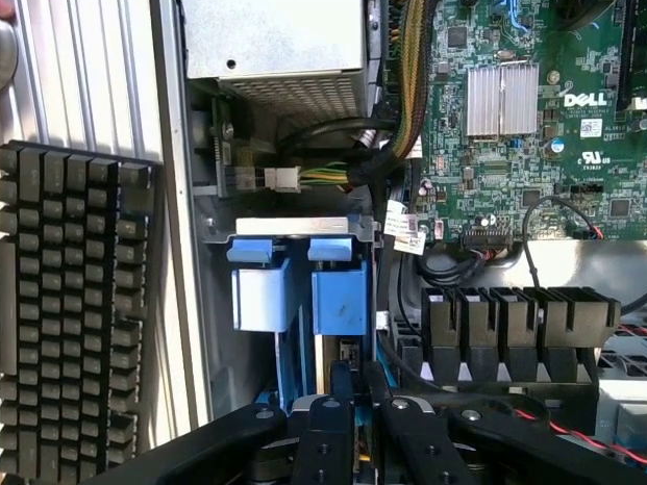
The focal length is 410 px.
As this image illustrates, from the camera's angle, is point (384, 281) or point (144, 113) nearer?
point (384, 281)

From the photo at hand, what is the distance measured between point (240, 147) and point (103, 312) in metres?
0.217

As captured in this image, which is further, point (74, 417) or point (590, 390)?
point (74, 417)

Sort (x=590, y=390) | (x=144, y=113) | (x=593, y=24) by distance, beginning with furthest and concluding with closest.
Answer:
1. (x=144, y=113)
2. (x=593, y=24)
3. (x=590, y=390)

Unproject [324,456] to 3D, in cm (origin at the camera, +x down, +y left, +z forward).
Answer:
(4.3, 0.0, 8.1)

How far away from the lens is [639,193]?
0.895 feet

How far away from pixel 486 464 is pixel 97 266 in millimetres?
303

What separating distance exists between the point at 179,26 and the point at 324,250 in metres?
0.096

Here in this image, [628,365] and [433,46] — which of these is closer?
[628,365]

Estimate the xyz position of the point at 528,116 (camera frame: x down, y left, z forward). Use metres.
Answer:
(-0.082, -0.133, 0.264)

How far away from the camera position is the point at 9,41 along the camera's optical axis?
320 mm

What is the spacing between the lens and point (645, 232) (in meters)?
0.277

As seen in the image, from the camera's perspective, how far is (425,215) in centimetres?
29.2

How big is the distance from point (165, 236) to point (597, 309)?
307 mm

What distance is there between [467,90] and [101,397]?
1.207 ft

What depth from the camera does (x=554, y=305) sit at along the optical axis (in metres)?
0.217

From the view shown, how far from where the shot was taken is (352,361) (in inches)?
6.88

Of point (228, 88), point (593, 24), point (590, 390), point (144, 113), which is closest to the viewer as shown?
point (228, 88)

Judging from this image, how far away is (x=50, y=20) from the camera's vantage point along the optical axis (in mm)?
323

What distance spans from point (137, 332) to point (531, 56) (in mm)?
349

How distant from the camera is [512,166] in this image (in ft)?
0.916

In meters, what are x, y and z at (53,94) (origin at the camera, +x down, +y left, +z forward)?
(-0.121, 0.219, 0.332)

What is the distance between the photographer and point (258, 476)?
3.82 inches
